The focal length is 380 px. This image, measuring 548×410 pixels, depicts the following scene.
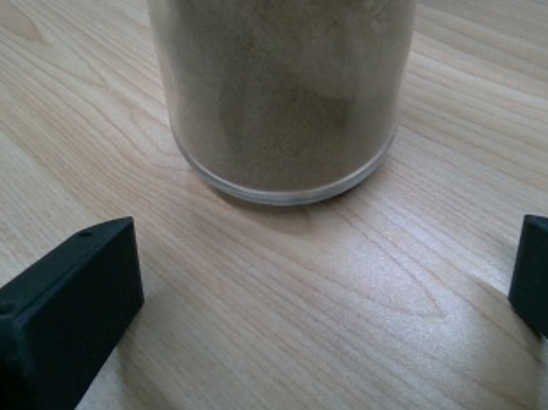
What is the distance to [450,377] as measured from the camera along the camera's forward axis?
114mm

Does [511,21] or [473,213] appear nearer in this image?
[473,213]

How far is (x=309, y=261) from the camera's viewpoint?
0.138m

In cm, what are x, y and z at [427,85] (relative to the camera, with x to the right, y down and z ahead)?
(7.9, -6.2, 19.3)

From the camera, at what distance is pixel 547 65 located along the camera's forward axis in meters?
0.200

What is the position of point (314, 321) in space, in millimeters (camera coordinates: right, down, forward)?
(13, 38, 126)

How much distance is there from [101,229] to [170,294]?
51 millimetres

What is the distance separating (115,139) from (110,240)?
105 millimetres

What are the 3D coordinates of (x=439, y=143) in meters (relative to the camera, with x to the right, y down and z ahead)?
(0.074, -0.028, 0.169)

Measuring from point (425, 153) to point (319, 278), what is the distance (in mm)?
77

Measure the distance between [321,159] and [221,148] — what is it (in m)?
0.035

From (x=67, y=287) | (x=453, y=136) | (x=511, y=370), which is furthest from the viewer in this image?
(x=453, y=136)

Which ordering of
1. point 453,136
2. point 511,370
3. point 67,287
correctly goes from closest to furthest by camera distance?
1. point 67,287
2. point 511,370
3. point 453,136

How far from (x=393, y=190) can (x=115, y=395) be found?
119mm

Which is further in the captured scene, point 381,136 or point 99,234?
point 381,136

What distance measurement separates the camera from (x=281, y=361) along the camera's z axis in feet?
0.389

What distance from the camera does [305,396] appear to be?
0.113m

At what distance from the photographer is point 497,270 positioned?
0.134 meters

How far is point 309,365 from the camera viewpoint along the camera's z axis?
11.8 cm

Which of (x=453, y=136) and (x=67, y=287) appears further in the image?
(x=453, y=136)

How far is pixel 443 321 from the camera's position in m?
0.124

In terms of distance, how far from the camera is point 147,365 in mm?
113
